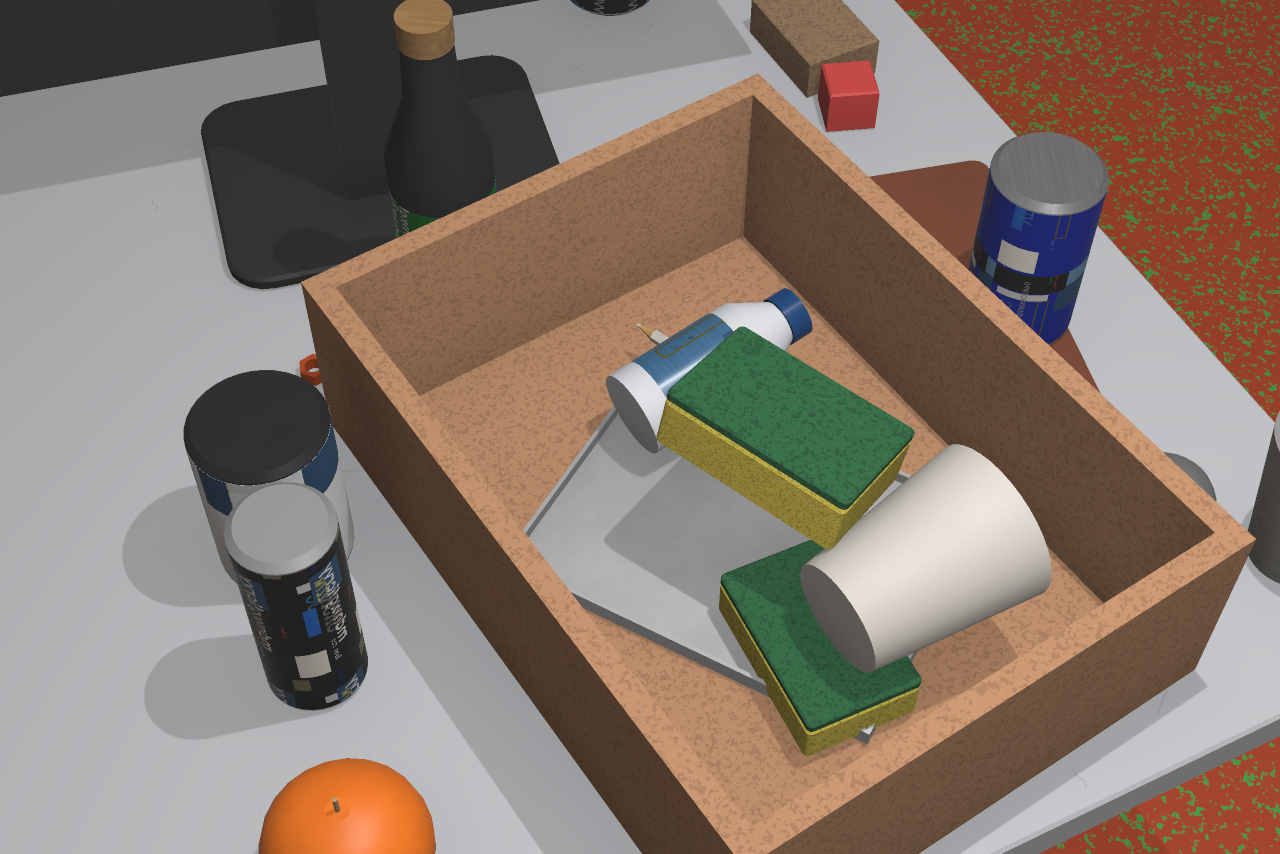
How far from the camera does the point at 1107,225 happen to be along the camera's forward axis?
203.5cm

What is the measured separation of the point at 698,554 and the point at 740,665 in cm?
7.3

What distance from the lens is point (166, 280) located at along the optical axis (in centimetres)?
113.1

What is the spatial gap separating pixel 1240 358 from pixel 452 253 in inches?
46.15

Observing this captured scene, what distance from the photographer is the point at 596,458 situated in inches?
40.86

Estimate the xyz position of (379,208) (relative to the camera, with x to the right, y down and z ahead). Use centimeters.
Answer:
(-16.5, -13.8, 115.5)

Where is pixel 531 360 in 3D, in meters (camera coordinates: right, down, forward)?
(-0.065, -0.040, 1.087)

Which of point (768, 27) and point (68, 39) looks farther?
point (768, 27)

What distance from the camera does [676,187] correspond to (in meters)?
1.077

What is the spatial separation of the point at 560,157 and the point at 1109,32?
125.4 centimetres

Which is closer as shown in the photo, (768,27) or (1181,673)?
(1181,673)

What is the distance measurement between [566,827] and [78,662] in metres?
0.276

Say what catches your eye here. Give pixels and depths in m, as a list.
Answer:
- cup (928, 562): 0.875 m
- cube (848, 96): 1.192 m

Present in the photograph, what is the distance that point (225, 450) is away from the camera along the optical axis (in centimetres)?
91.0

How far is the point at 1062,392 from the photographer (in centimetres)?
92.5

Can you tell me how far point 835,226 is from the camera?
3.432 ft

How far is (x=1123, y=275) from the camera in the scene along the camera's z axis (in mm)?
1136
